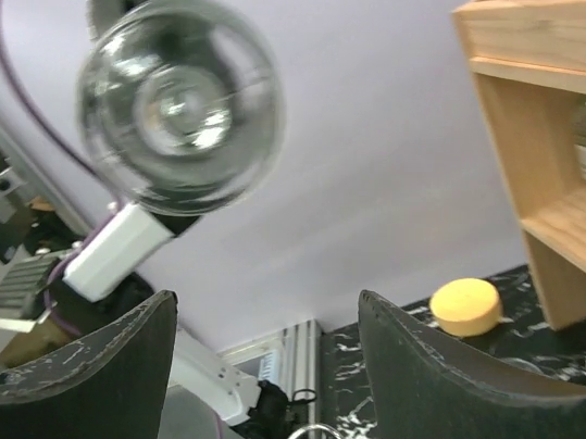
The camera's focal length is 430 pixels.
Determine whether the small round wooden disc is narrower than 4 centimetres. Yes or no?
no

